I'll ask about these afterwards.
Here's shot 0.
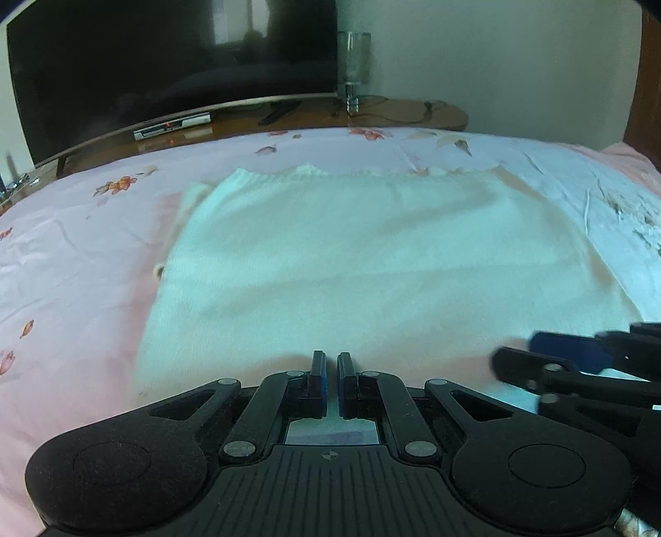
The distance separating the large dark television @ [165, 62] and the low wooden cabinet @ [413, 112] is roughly 80.5 centimeters.
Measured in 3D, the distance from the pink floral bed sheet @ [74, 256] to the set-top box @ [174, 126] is 77.5 centimeters.
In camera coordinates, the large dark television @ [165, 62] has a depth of 63.9 centimeters.
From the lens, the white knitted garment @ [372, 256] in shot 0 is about 22.6 centimeters away.
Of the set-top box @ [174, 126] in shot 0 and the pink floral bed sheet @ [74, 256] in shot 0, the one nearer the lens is the pink floral bed sheet.
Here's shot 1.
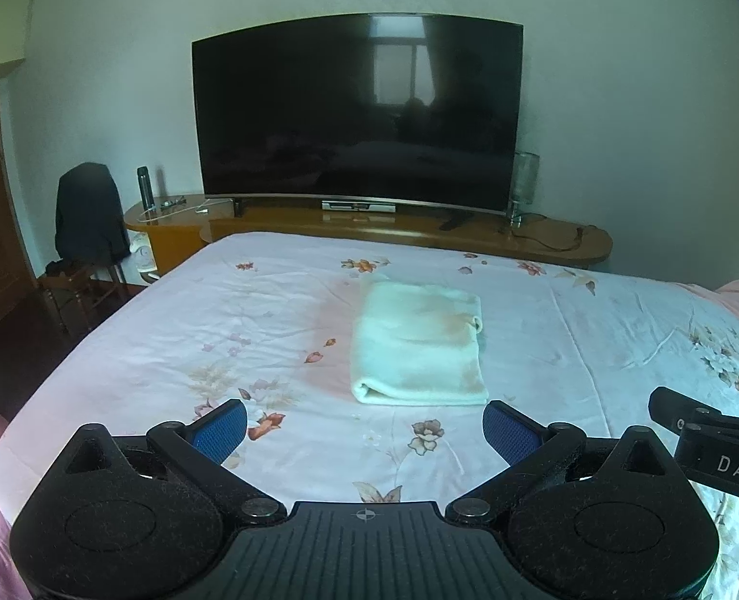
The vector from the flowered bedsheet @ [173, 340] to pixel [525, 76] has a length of 145.8 centimeters.
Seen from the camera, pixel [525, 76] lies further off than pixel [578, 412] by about 71.3 centimeters.
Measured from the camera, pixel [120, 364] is 45.6 centimeters away.
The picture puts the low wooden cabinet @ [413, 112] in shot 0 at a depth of 87.8 centimeters.
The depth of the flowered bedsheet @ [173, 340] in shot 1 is 51.9 centimeters.
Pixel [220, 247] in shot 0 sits 23.2 centimeters from the camera.
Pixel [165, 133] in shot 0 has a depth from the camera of 80.7 centimeters.
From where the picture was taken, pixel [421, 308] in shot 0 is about 19.1 centimeters away.
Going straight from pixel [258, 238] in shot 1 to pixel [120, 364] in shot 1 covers 49.2 centimeters.
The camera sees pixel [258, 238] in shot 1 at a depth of 86.5 centimeters.
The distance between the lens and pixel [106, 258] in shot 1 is 177.9 centimeters.
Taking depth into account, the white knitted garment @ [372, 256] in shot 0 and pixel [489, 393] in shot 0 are 12.7 centimeters apart.
